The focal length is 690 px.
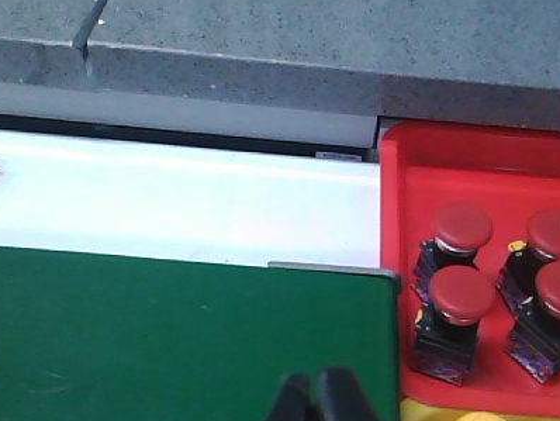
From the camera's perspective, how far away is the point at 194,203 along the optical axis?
53.7 cm

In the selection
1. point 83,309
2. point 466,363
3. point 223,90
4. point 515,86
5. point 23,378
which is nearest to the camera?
point 23,378

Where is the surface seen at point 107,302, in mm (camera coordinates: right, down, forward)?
(-95, 51, 387)

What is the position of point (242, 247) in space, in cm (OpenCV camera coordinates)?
(-2.7, 2.7, 50.8)

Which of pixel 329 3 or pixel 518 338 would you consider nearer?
pixel 518 338

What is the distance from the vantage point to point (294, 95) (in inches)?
20.61

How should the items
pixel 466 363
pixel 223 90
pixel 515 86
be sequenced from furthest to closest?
pixel 223 90 → pixel 515 86 → pixel 466 363

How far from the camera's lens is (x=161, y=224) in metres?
0.52

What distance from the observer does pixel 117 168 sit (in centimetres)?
56.2

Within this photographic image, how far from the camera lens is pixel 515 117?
0.51 metres

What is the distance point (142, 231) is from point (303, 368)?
20.4 centimetres

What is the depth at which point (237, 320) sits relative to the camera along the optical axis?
0.38 meters

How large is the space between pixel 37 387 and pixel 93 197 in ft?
0.70

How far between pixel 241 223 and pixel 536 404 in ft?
0.80

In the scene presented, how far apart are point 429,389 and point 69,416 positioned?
0.20 meters

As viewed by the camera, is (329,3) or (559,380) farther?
(329,3)

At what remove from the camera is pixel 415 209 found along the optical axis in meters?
0.53

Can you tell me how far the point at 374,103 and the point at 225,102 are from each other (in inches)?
4.58

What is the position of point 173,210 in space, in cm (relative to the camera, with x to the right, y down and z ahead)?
(-8.1, 0.0, 53.2)

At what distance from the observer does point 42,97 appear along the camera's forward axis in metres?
0.57

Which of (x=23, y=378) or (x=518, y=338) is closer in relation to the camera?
(x=23, y=378)

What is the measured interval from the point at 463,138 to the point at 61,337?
0.34 m

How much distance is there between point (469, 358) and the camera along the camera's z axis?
1.332 ft
